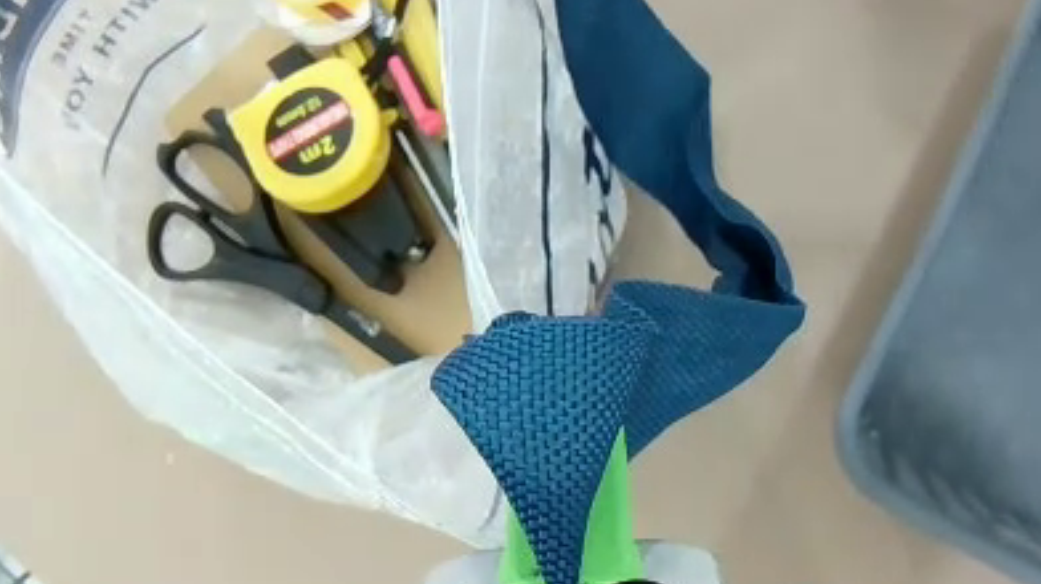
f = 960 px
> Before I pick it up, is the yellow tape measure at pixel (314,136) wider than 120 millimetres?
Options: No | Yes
No
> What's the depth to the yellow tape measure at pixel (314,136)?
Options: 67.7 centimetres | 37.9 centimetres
37.9 centimetres
